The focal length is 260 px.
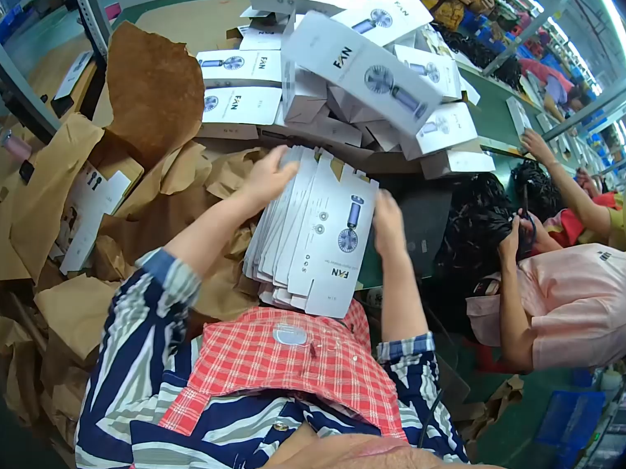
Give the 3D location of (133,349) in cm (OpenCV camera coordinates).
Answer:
(-17.3, 11.3, 18.5)

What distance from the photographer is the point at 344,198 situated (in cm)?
49.0

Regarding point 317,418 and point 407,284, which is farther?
point 407,284

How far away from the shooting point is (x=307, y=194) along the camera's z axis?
18.05 inches

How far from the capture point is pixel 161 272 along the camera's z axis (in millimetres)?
269

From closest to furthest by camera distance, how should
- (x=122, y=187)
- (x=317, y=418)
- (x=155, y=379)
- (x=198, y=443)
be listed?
1. (x=198, y=443)
2. (x=155, y=379)
3. (x=317, y=418)
4. (x=122, y=187)

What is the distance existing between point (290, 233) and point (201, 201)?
7.34 inches

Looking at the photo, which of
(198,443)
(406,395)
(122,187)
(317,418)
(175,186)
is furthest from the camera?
(122,187)

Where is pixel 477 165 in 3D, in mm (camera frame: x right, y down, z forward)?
(438, -180, 555)

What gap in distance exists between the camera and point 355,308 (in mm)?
559

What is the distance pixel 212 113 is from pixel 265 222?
0.251 m

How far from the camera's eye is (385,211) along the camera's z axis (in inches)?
17.27

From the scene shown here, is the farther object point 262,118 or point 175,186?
point 262,118

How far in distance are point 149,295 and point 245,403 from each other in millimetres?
175

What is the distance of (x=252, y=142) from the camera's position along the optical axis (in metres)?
0.481

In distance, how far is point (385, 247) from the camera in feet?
1.401

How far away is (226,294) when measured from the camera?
466 mm

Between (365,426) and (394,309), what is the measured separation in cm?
23.5

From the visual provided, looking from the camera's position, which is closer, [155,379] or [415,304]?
[155,379]

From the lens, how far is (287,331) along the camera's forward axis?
12.45 inches

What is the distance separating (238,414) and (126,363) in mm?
113

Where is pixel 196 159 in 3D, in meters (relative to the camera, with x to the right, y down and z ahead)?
(-0.172, -0.112, 0.341)

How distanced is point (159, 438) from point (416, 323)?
0.382m
